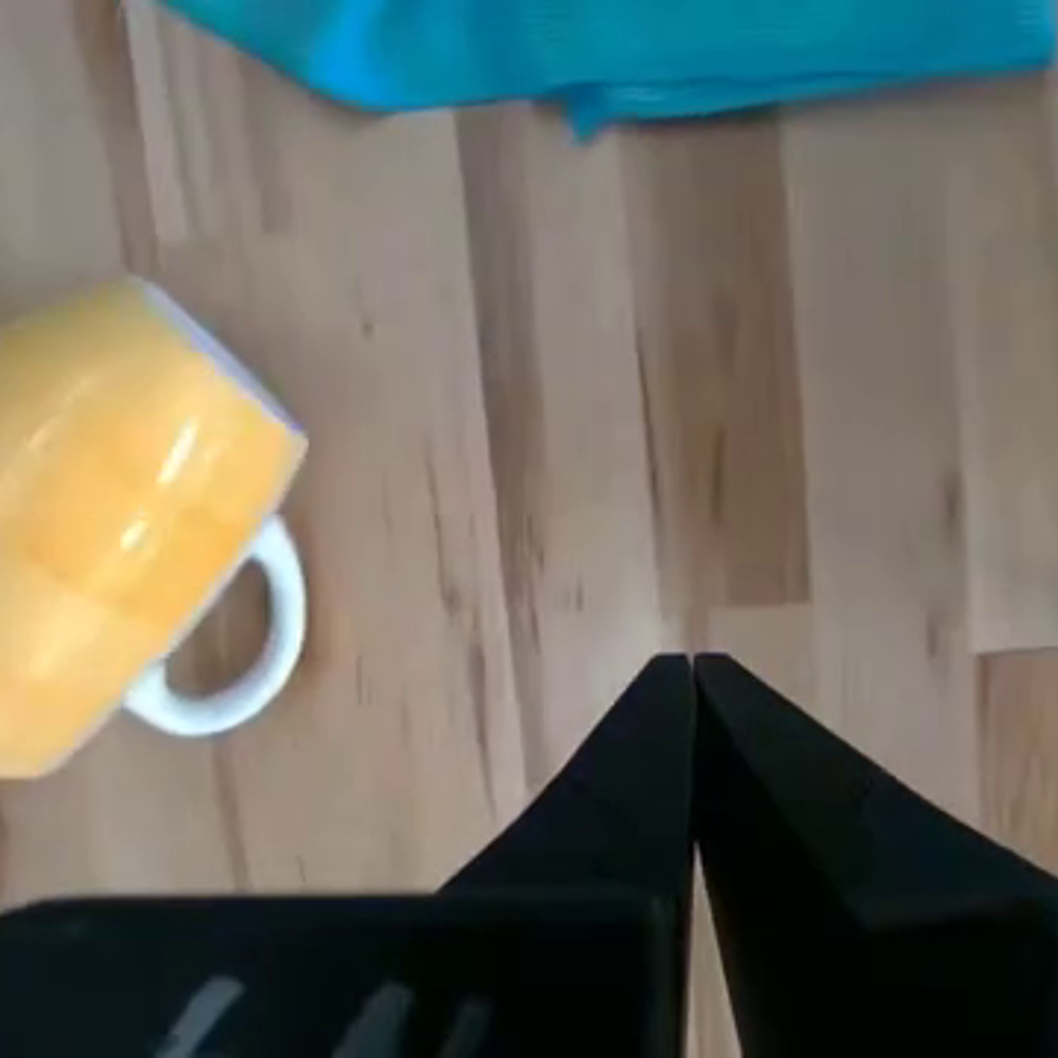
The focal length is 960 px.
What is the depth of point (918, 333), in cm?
25.9
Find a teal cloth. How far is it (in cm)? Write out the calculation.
Position in the image: (633, 60)
Opposite edges: (277, 66), (1044, 66)
Apparent size = 1044 - 277 = 767 px
Real size ≈ 20.2 cm
Distance = focal length · real size / apparent size = 960 · 20.2 / 767 = 25.3 cm
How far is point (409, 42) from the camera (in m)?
0.249
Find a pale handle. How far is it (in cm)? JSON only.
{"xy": [189, 718], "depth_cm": 27.6}
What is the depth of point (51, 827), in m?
0.293
